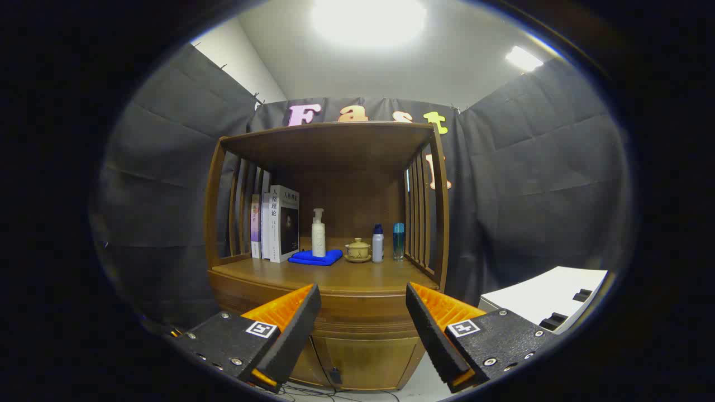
The distance between the camera and the folded blue cloth at (x=313, y=260) comes out to 49.8cm.
The vector from the saucer at (x=358, y=260) to the blue bottle at (x=398, y=241) has a length of 14.6cm.
Comparing the counter at (x=334, y=274) and the white pump bottle at (x=318, y=233), the more distant object is the white pump bottle.
Comparing the blue bottle at (x=398, y=241) with the point at (x=429, y=133), the object at greater depth is the blue bottle at (x=398, y=241).
